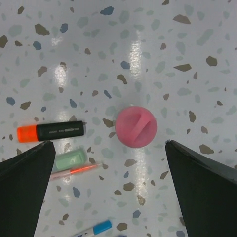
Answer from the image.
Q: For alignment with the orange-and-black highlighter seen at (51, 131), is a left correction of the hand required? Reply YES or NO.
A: YES
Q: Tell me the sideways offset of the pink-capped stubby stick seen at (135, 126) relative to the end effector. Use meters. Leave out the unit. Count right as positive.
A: +0.023
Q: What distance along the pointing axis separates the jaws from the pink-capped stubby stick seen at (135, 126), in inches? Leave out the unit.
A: 1.2
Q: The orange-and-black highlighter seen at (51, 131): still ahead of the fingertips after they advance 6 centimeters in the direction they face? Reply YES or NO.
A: YES
